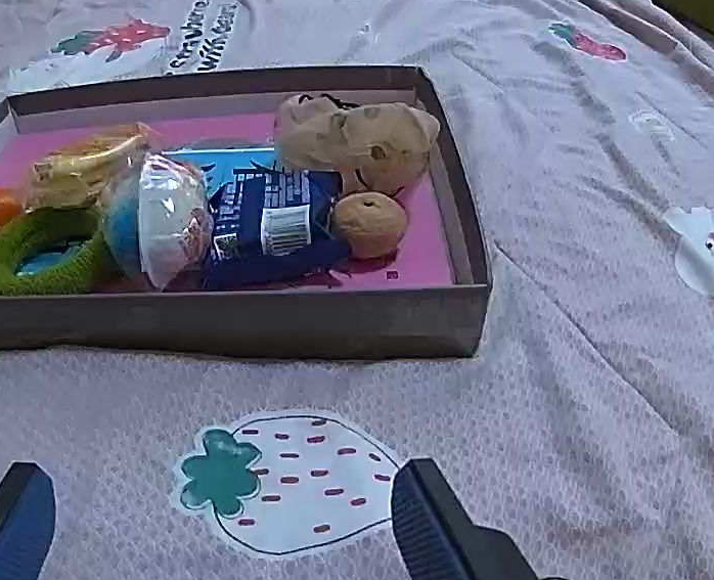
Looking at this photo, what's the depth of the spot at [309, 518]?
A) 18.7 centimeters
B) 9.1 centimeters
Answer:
A
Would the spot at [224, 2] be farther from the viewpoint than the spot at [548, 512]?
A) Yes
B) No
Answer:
A
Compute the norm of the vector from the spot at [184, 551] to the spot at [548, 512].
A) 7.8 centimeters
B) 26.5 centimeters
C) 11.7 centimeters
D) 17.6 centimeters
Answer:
C
